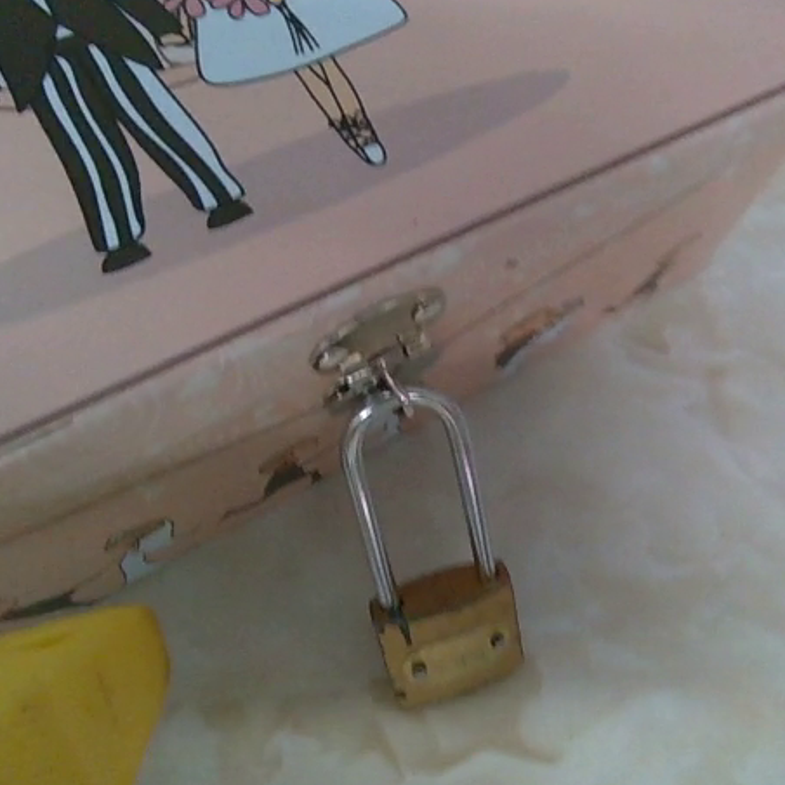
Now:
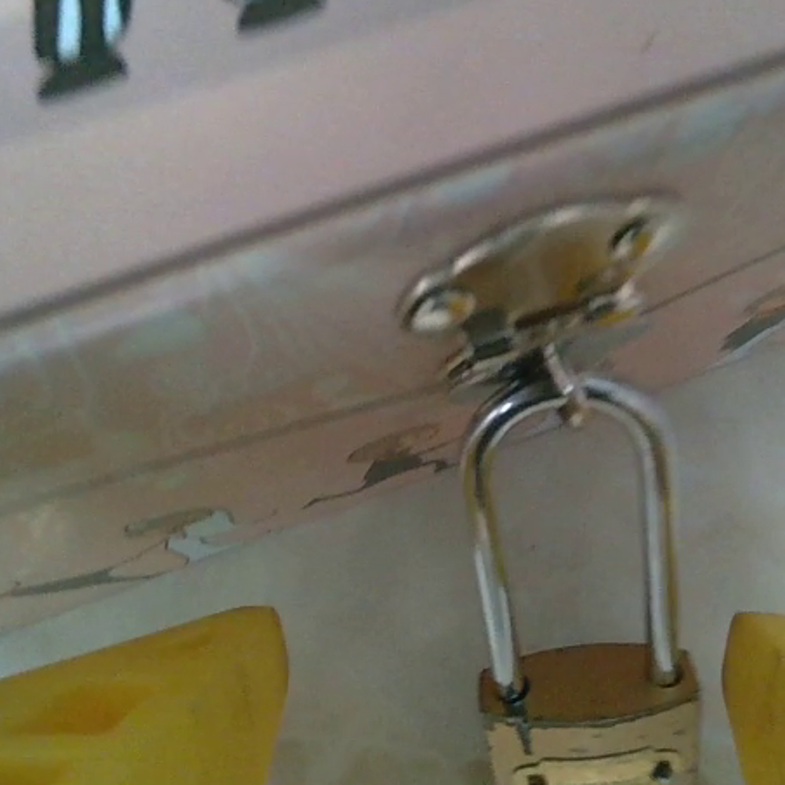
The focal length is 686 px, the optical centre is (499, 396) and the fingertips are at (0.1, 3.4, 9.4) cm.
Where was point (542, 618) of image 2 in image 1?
[403, 564]
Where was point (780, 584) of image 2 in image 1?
[559, 516]
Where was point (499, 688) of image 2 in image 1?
[383, 606]
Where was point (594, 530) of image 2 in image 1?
[430, 503]
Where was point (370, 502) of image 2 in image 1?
[266, 514]
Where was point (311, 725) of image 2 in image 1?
[245, 687]
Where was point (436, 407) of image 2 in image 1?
[320, 421]
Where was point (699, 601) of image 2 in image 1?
[508, 538]
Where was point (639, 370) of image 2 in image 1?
[443, 384]
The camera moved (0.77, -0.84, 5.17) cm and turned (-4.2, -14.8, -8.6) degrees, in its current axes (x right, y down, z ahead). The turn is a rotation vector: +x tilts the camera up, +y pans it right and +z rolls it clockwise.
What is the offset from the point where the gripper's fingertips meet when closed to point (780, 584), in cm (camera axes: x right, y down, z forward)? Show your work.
Match in image 1: (559, 516)
Lens distortion: small
With the camera's turn undone = (559, 516) rotated by (4.2, 14.8, 8.6) degrees = (727, 491)
Shift in y = 491 − 584 = -93 px
Pixels from centre = 491 − 396 = 95 px
Depth = (focal length × move down − pixels from centre × move ahead) / shift = (686 × (-0.84) − 95 × 5.17) / (-93) = (-576.24 − 491.15) / (-93) = -1067.39 / (-93) = 11.5 cm
Right of the camera = (x − centre x) × depth / focal length = (780 − 499) × 11.5 / 686 = 4.7 cm
Down from the camera = (y − centre y) × depth / focal length = (584 − 396) × 11.5 / 686 = 3.2 cm
From the fingertips = (right, down, depth) − fingertips = (4.7, 3.2, 11.5) − (0.1, 3.4, 9.4) = (4.6, -0.2, 2.1) cm
Between the fingers? no
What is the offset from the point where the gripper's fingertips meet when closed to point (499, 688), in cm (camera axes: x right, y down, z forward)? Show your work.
Match in image 1: (383, 606)
Lens distortion: small
With the camera's turn undone = (383, 606) rotated by (4.2, 14.8, 8.6) degrees = (536, 544)
Shift in y = 544 − 688 = -144 px
Pixels from centre = 544 − 396 = 148 px
Depth = (focal length × move down − pixels from centre × move ahead) / shift = (686 × (-0.84) − 148 × 5.17) / (-144) = (-576.24 − 765.16) / (-144) = -1341.4 / (-144) = 9.3 cm
Right of the camera = (x − centre x) × depth / focal length = (499 − 499) × 9.3 / 686 = 0.0 cm
Down from the camera = (y − centre y) × depth / focal length = (688 − 396) × 9.3 / 686 = 4.0 cm
From the fingertips = (right, down, depth) − fingertips = (0.0, 4.0, 9.3) − (0.1, 3.4, 9.4) = (-0.1, 0.6, -0.1) cm
Between the fingers? yes
